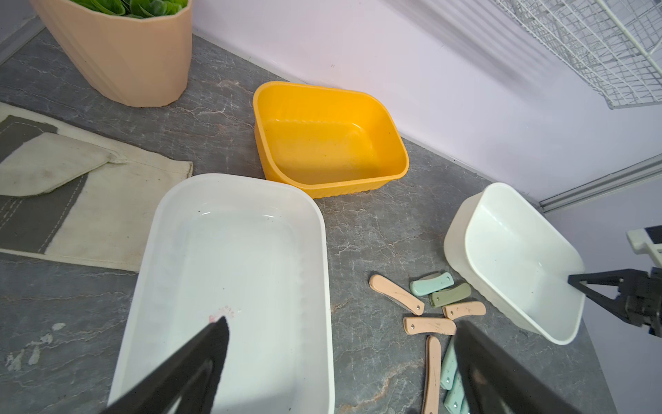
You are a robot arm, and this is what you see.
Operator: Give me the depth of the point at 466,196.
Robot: roughly 553 mm
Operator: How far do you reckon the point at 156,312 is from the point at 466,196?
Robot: roughly 596 mm
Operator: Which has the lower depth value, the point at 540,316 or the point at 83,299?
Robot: the point at 83,299
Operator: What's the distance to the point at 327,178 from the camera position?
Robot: roughly 388 mm
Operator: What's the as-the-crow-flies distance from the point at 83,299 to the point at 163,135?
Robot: roughly 186 mm
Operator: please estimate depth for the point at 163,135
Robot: roughly 299 mm
